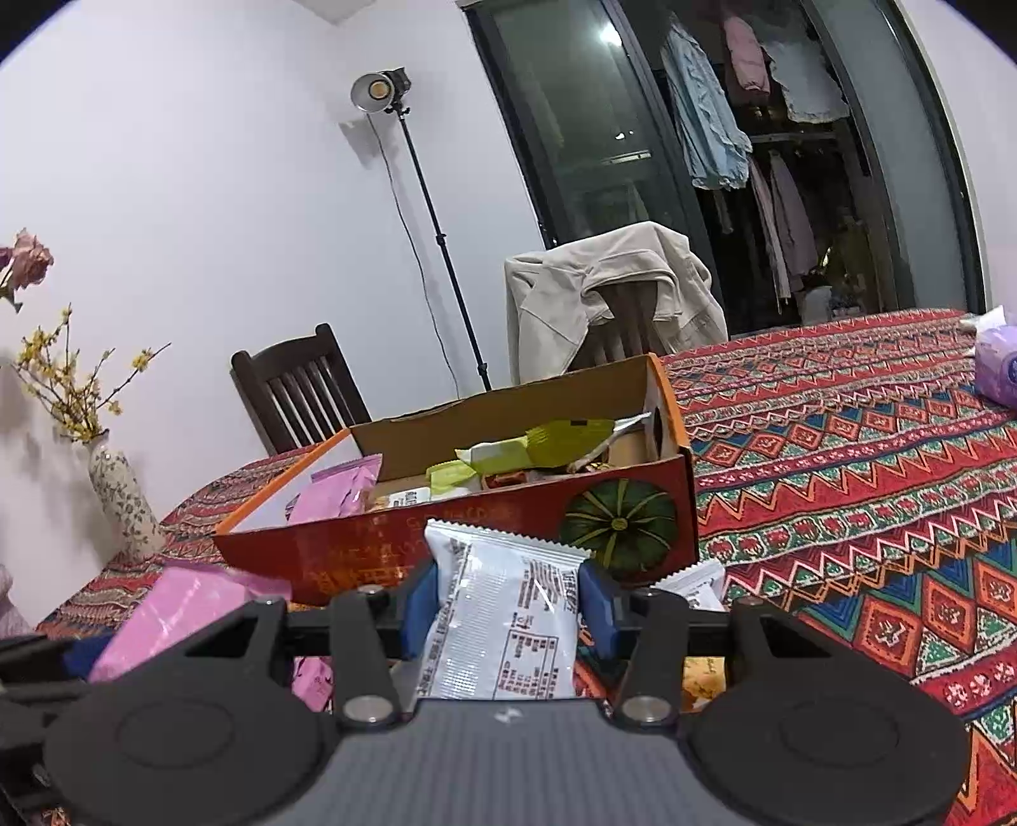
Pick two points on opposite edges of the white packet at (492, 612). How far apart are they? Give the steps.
Real span: about 3.7 cm
Endpoints: (440, 609), (577, 619)
Span in pixels = sqrt((577 - 440)^2 + (619 - 609)^2) = 137 px
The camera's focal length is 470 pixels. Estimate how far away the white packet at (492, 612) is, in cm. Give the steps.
Depth = focal length * real span / span in pixels = 470 * 3.7 / 137 = 12.7 cm
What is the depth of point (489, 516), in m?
0.236
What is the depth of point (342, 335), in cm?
134.9
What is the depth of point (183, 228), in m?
0.785
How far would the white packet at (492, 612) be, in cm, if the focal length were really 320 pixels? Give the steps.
Depth = focal length * real span / span in pixels = 320 * 3.7 / 137 = 8.6 cm
